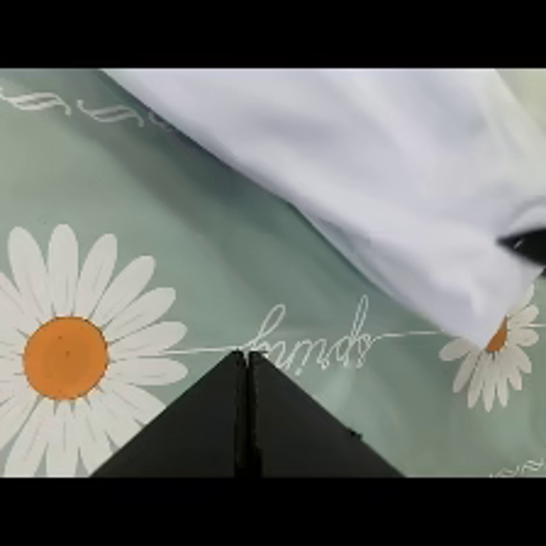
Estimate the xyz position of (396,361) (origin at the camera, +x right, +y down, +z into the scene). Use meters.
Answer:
(0.092, 0.052, 0.380)

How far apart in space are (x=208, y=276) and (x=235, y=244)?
2.4cm

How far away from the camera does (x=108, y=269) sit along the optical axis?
0.904ft

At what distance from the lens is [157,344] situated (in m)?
0.289

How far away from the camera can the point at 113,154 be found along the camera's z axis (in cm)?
27.7

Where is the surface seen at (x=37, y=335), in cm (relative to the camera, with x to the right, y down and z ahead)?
(-9.5, 2.3, 25.8)

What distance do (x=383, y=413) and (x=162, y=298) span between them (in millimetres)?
171

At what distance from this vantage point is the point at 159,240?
0.951 ft

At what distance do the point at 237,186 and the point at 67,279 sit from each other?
0.104m

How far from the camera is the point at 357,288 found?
36.2 cm

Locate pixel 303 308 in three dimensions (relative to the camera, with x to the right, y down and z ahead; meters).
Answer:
(0.028, 0.015, 0.339)

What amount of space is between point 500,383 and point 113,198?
0.323 metres

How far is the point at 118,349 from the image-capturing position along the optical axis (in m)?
0.278

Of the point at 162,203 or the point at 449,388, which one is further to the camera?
the point at 449,388

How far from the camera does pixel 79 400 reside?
267mm

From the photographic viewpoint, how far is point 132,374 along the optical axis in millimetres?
282

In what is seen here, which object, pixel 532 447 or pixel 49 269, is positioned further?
pixel 532 447

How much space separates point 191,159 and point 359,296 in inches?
5.37

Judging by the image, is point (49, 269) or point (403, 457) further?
point (403, 457)

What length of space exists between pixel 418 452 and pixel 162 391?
0.642ft

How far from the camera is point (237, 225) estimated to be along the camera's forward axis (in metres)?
0.315
